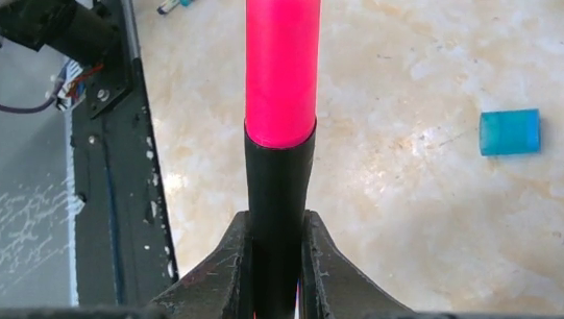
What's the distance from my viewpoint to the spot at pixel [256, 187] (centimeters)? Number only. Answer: 10.6
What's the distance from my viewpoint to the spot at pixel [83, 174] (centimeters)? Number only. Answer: 49.4
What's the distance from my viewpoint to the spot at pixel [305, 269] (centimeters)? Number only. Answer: 10.2
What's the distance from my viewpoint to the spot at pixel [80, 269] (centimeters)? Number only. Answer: 43.9
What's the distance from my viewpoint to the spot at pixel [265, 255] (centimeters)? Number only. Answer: 11.6
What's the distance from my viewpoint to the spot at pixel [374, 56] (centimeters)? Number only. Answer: 33.8
